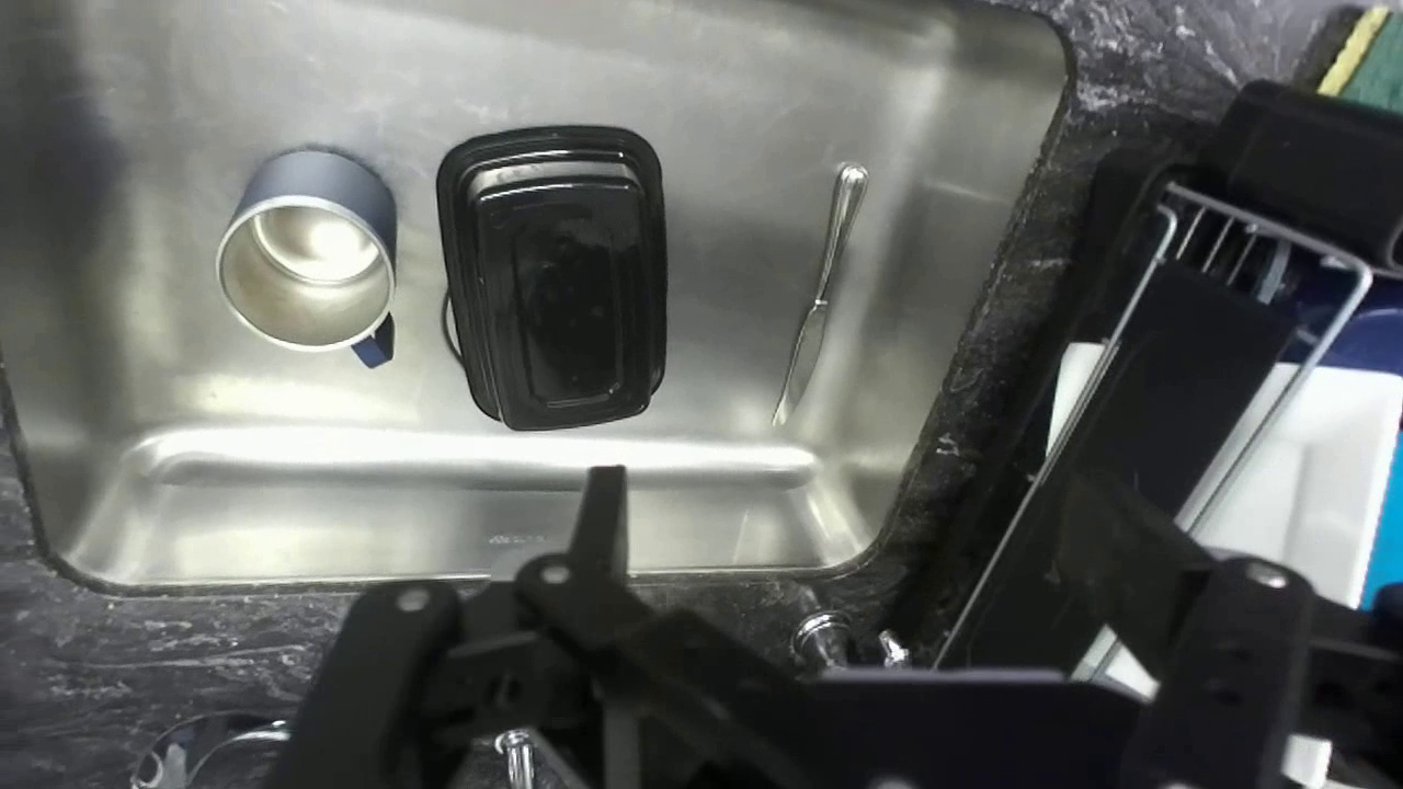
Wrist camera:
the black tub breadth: 0.149 m
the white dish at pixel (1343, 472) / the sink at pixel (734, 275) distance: 0.380 m
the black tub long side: 0.214 m
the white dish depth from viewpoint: 0.354 m
